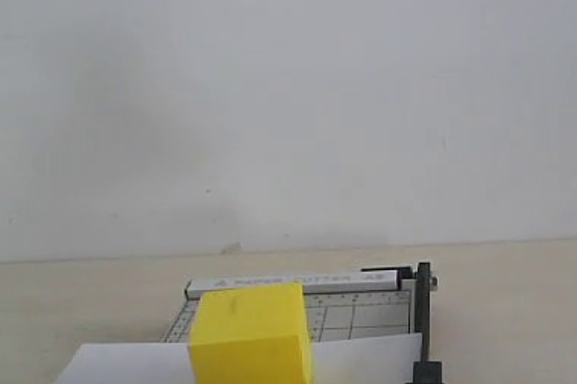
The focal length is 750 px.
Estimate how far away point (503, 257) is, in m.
0.651
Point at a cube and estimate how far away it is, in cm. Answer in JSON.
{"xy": [251, 351], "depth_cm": 39.2}
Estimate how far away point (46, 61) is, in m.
0.662
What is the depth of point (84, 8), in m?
0.634
